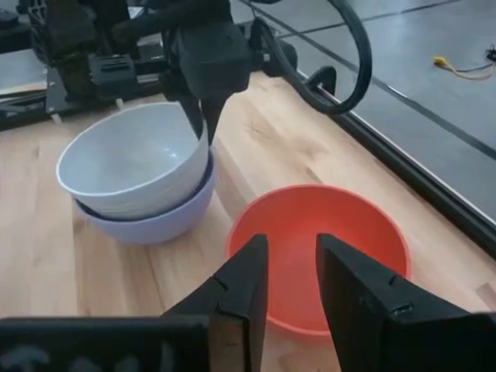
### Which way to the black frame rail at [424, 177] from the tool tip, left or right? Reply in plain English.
To grasp the black frame rail at [424, 177], the jaws have to slide right.

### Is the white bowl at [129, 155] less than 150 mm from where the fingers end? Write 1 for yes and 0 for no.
0

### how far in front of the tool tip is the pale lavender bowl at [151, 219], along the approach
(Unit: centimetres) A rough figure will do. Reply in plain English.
Looking down the gripper's axis, the fingertips are behind the pale lavender bowl at [151, 219] by 18 cm.

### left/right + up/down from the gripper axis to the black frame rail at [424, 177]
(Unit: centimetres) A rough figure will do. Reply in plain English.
The sideways and vertical offset from the gripper's axis to the black frame rail at [424, 177] is 19 cm right and 8 cm down.

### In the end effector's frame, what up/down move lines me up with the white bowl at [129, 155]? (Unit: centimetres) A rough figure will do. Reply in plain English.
The gripper's vertical error to the white bowl at [129, 155], expressed in its own frame, is 4 cm down.

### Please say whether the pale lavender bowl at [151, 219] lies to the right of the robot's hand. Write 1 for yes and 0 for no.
0

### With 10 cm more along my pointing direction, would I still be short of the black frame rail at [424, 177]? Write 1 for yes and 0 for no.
1

